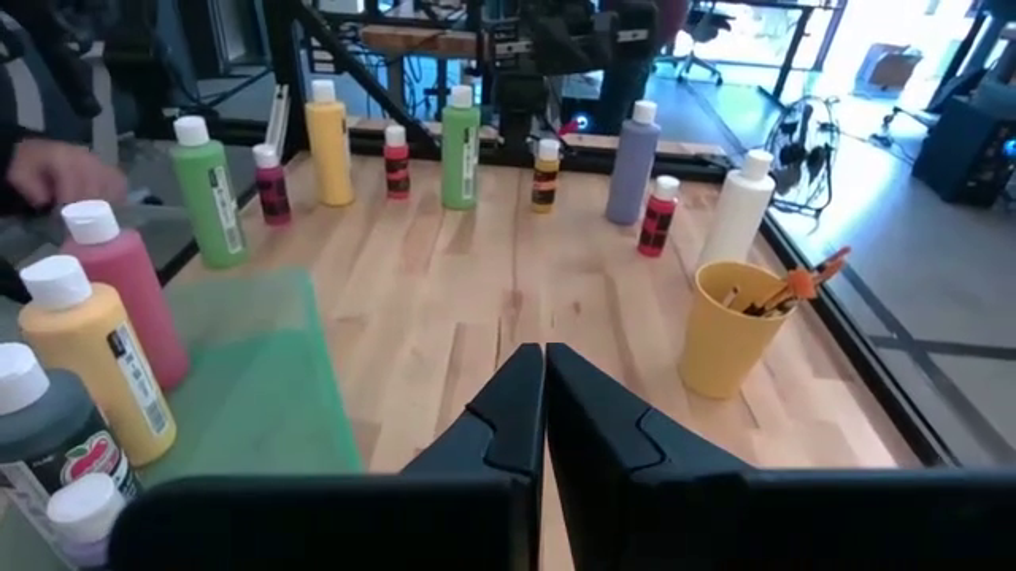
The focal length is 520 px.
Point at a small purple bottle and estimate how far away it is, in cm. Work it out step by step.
Position in the image: (640, 132)
Edge pixels: (620, 224), (647, 100)
Span in pixels = √((647 − 620)² + (224 − 100)²) = 127 px
Physical span ≈ 16.8 cm
Depth = focal length × physical span ÷ span in pixels = 520 × 16.8 ÷ 127 = 68.8 cm
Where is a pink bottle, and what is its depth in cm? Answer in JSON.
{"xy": [107, 246], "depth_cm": 35.9}
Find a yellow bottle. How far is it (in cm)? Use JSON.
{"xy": [80, 335], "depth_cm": 30.4}
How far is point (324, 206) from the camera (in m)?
0.71
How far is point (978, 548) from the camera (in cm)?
3.7
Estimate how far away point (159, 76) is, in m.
0.85
